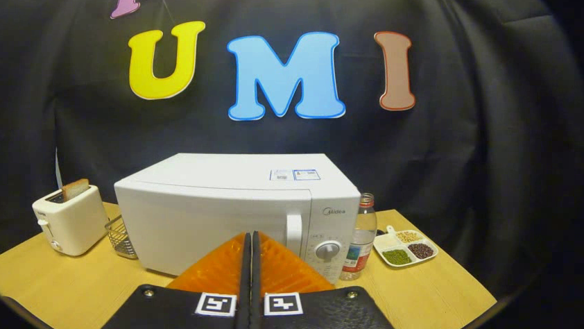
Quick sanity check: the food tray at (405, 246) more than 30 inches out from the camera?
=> No.
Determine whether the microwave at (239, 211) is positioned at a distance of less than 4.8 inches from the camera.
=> No.
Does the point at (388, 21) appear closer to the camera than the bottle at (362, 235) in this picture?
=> No.
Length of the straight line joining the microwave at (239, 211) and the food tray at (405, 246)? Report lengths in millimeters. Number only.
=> 413
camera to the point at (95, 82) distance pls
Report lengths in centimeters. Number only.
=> 58.1
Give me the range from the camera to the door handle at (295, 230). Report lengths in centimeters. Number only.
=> 28.9
